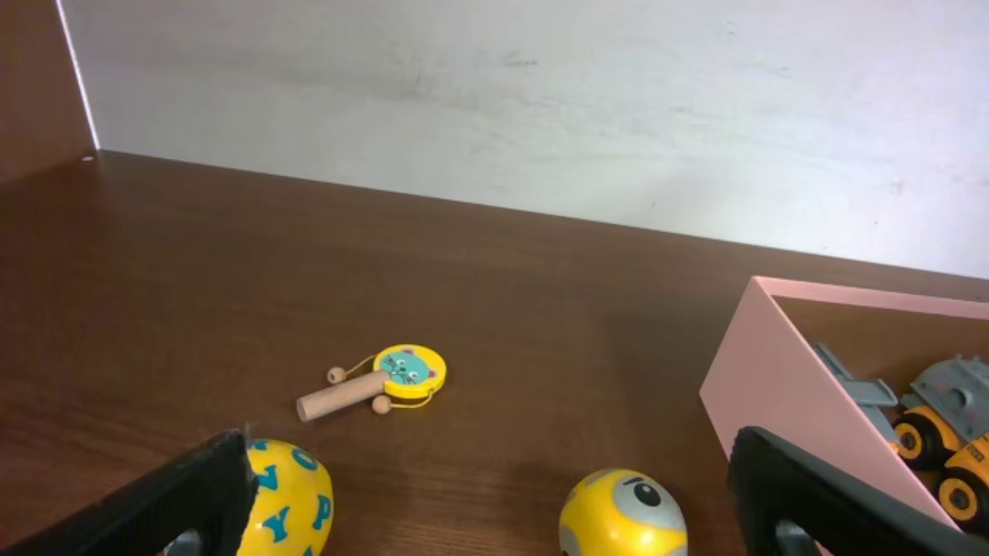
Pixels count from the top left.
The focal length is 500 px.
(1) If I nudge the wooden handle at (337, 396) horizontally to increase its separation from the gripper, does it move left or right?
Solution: left
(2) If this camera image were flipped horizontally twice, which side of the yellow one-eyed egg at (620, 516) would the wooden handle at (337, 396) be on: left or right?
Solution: left
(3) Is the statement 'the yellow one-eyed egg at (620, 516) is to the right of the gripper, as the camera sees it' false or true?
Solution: true
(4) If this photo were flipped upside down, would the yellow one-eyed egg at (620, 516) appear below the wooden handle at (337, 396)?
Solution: no
